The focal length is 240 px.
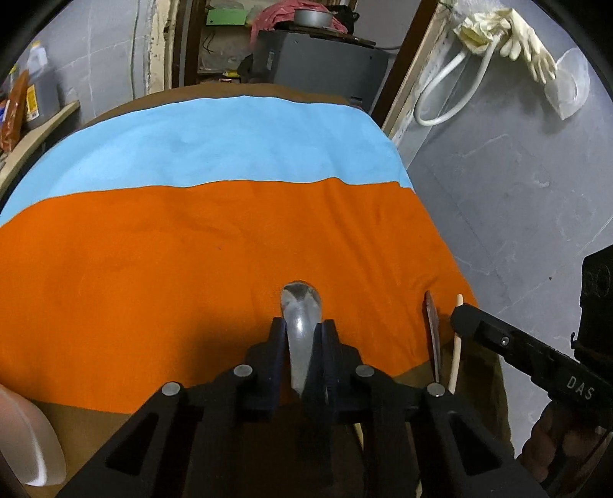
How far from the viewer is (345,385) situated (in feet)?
0.240

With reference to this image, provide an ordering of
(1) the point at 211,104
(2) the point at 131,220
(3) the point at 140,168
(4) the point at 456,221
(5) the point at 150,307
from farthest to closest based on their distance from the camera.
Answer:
(4) the point at 456,221 > (1) the point at 211,104 > (3) the point at 140,168 > (2) the point at 131,220 > (5) the point at 150,307

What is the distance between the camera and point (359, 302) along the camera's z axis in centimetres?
14.1

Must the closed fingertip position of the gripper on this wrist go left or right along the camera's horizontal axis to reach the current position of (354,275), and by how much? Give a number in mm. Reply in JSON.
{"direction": "right", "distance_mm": 34}

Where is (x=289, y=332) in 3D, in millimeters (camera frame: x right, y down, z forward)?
(-6, 32, 115)

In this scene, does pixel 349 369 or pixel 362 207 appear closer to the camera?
pixel 349 369

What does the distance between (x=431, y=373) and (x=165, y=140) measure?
0.932 feet

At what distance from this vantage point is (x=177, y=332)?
0.341 ft

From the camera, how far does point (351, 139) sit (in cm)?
23.3

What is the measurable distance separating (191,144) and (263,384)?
203mm

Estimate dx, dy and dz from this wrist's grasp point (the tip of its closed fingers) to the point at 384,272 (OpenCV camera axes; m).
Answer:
(0.058, -0.031, 0.029)

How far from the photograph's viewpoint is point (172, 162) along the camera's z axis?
161mm

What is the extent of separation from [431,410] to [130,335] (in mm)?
135

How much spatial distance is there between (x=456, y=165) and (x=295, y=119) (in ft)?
2.003

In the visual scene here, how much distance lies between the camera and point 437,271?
6.89 inches

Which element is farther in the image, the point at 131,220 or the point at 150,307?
the point at 131,220

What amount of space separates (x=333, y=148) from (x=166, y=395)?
0.781 ft

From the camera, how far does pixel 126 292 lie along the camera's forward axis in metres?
0.104

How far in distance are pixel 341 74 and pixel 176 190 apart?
3.211 feet

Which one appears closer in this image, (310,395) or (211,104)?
(310,395)

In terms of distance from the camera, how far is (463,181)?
0.555m

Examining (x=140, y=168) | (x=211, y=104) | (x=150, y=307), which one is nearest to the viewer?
(x=150, y=307)

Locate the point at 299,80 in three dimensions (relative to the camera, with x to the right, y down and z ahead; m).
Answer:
(-0.012, -0.738, 0.717)

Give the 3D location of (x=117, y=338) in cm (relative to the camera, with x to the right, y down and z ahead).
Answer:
(-9.7, 3.7, 9.1)

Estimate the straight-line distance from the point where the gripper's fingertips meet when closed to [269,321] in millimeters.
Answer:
21

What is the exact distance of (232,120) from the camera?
0.200 m

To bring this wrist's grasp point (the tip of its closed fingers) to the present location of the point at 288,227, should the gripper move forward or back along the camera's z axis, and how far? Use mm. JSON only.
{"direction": "forward", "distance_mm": 26}
